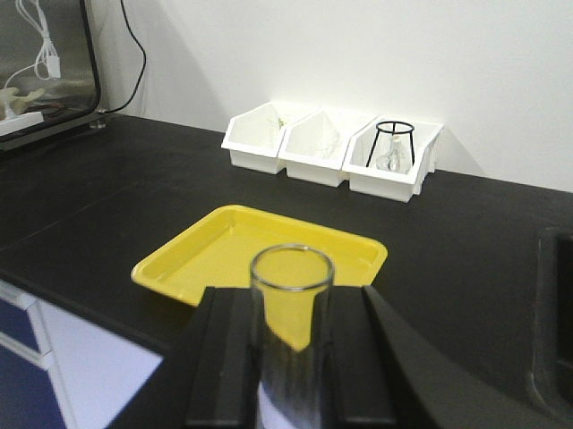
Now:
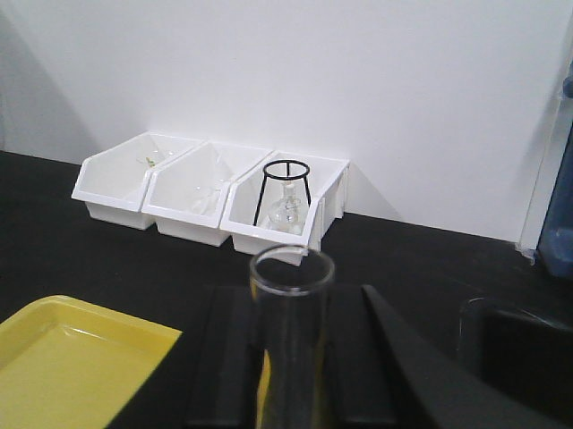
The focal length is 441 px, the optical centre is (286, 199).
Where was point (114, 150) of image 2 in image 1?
[249, 113]
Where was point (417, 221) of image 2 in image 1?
[499, 176]
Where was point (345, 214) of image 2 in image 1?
[436, 170]
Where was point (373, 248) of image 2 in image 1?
[463, 193]
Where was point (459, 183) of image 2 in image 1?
[539, 144]
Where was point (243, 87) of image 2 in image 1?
[357, 63]
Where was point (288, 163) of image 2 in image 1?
[394, 123]
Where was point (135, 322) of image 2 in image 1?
[295, 222]
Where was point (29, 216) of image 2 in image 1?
[184, 162]
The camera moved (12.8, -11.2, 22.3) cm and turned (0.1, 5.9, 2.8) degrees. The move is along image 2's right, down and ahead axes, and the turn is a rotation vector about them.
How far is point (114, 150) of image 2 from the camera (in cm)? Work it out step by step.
In image 1: (249, 113)
Lens distortion: small
Corrected for the turn = (249, 113) rotated by (-0.1, -5.9, -2.8) degrees = (199, 116)
Shift in x = 199 - 114 = 85 px
Pixels from centre = 199 - 286 = -87 px
Depth = (focal length * move right - pixels from centre * move ahead) / shift = (441 * 12.8 - (-87) * 22.3) / 85 = (5644.8 - (-1940.1)) / 85 = 7584.9 / 85 = 89.2 cm
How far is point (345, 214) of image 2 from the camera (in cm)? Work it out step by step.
In image 1: (436, 170)
Lens distortion: small
Corrected for the turn = (436, 170) rotated by (-0.1, -5.9, -2.8) degrees = (385, 166)
Shift in y = 166 - 214 = -48 px
Pixels from centre = 166 - 199 = -33 px
Depth = (focal length * move down - pixels from centre * move ahead) / shift = (441 * (-11.2) - (-33) * 22.3) / (-48) = (-4939.2 - (-735.9)) / (-48) = -4203.3 / (-48) = 87.6 cm
